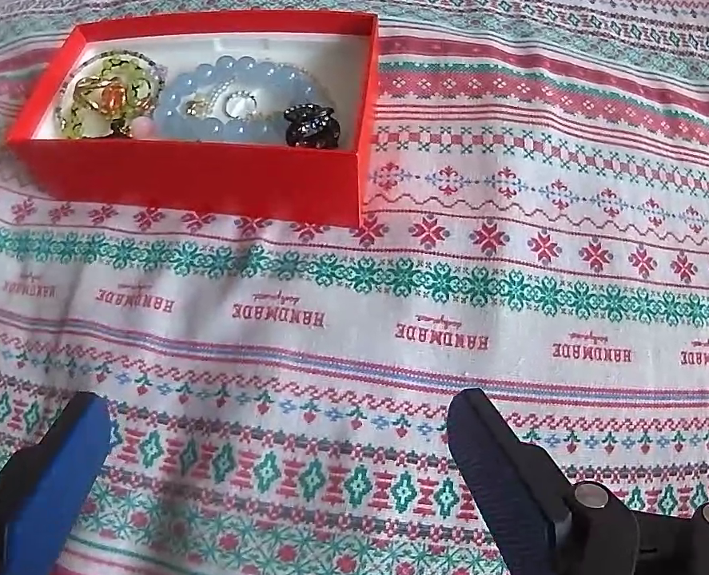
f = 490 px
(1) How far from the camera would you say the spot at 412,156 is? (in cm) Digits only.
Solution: 24.2
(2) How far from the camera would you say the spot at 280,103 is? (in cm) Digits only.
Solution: 21.7
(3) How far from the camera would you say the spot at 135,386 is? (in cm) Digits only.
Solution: 19.9
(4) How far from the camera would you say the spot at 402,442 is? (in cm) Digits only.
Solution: 19.1
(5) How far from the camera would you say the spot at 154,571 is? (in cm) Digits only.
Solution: 16.1
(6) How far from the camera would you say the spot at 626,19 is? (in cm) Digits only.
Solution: 29.1
